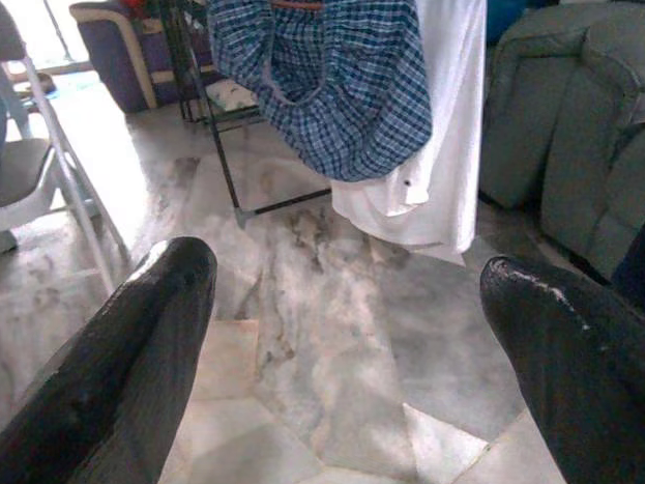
- depth of the spot at (47, 199)
Roughly is fine.
- 76 centimetres, roughly.
- I need to know which is nearer the camera, the spot at (7, 215) or the spot at (2, 138).
- Looks like the spot at (7, 215).
- How far back from the lens is the spot at (304, 220)? Roughly is fine.
- Close to 124 centimetres.
- How far does the camera sit from the spot at (564, 161)? Roughly is fine.
- Somewhere near 93 centimetres.
- How far is the spot at (287, 120) from me, looking through this camera? Roughly is fine.
- Depth: 75 centimetres.
- What distance separates the spot at (348, 196) from the camera? Roughly is fine.
- 99 centimetres, roughly.
